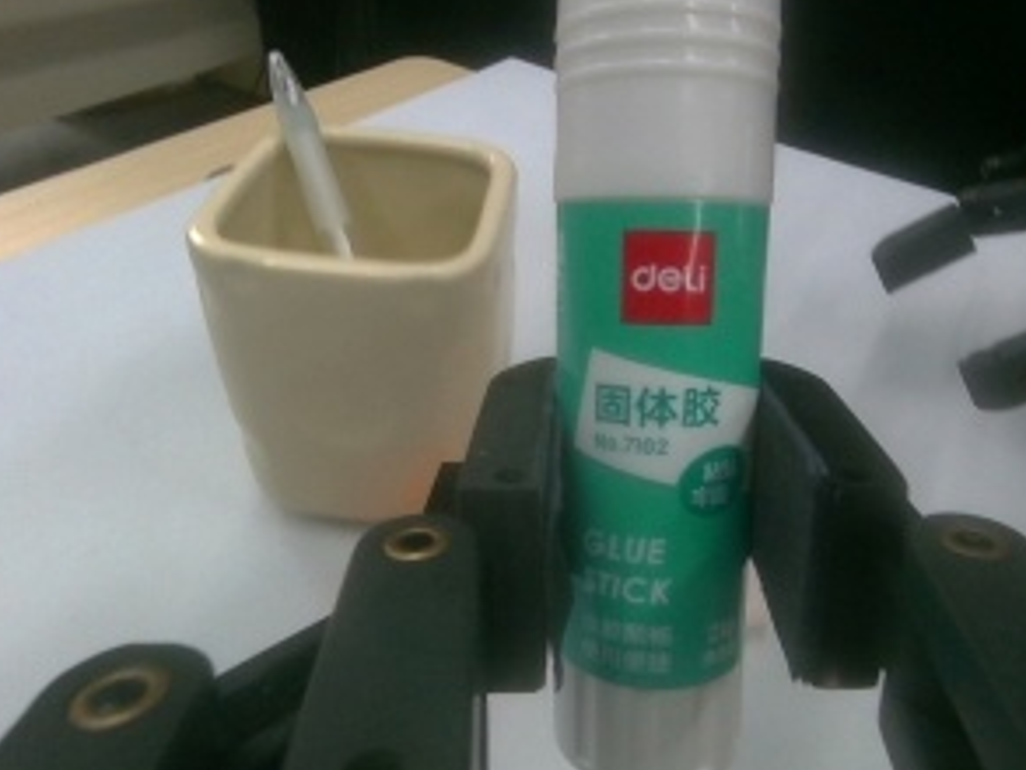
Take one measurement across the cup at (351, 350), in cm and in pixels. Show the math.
Physical size ≈ 12.6 cm
Edges: (351, 131), (351, 519)
Size in pixels = 519 - 131 = 388 px
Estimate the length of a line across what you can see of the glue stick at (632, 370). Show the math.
Physical size ≈ 2.2 cm
Edges: (557, 369), (757, 374)
Size in pixels = sqrt((757 - 557)^2 + (374 - 369)^2) = 200 px
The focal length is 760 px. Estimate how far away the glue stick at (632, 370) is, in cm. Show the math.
Distance = focal length * physical size / size in pixels = 760 * 2.2 / 200 = 8.4 cm
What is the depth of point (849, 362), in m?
0.35
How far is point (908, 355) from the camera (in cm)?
36.1
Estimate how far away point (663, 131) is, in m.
0.08
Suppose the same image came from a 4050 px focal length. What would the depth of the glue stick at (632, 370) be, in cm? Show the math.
Distance = focal length * physical size / size in pixels = 4050 * 2.2 / 200 = 44.5 cm
